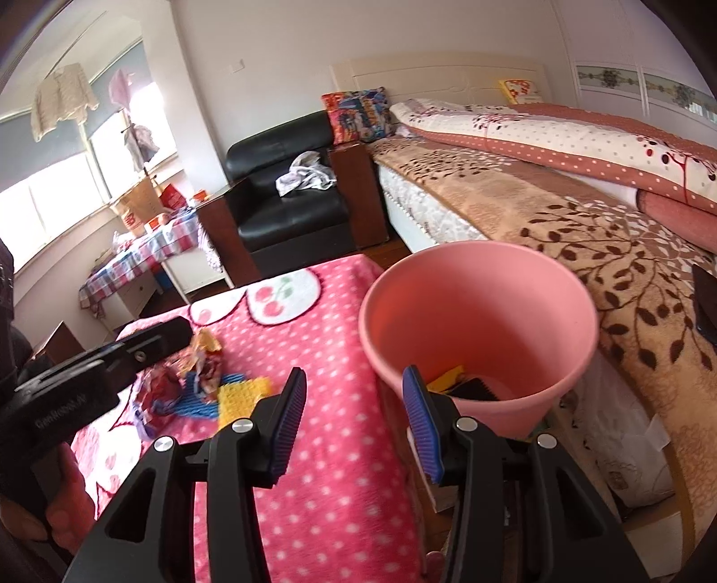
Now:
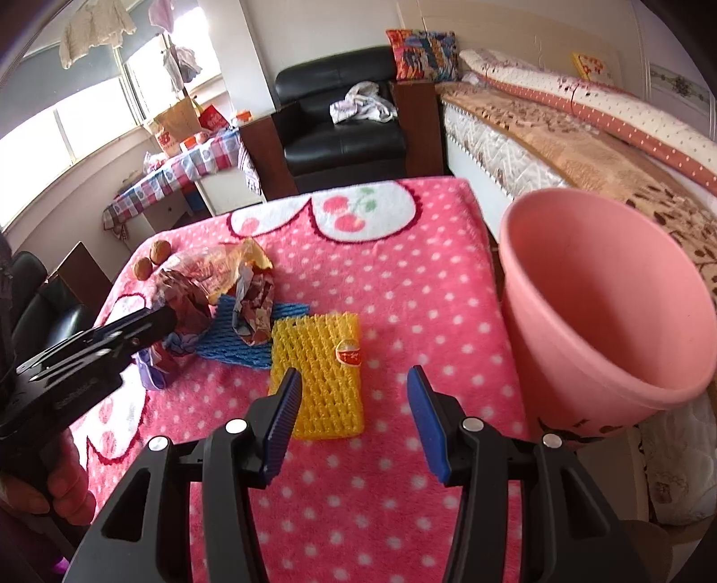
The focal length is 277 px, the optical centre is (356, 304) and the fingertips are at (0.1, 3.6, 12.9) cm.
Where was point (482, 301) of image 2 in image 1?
[351, 358]
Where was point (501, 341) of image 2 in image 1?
[360, 384]
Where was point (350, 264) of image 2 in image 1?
[271, 342]
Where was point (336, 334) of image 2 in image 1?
[256, 392]
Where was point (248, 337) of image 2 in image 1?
[205, 398]
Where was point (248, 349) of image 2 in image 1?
[206, 406]
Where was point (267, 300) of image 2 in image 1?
[216, 373]
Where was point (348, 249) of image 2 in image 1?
[271, 330]
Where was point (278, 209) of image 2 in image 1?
[224, 301]
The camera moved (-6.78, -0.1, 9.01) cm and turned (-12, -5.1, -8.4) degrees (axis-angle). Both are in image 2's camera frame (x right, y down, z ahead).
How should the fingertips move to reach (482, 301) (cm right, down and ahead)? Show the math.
Match in image 1: (351, 358)
Lens distortion: too large to triangulate
Estimated depth ≈ 16.9 cm
Right of the camera ≈ 8.4 cm
Down from the camera ≈ -0.2 cm
Offset = (right, down, depth) - fingertips = (8.4, -0.2, 16.9) - (0.1, 3.6, 12.9) = (8.3, -3.8, 4.0) cm
If I closed now, would that point be between the fingertips? no
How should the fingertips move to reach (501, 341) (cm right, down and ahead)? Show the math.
Match in image 1: (360, 384)
Lens distortion: too large to triangulate
Estimated depth ≈ 14.8 cm
Right of the camera ≈ 8.7 cm
Down from the camera ≈ 2.2 cm
Offset = (right, down, depth) - fingertips = (8.7, 2.2, 14.8) - (0.1, 3.6, 12.9) = (8.6, -1.4, 1.9) cm
If I closed now, would that point be between the fingertips? no
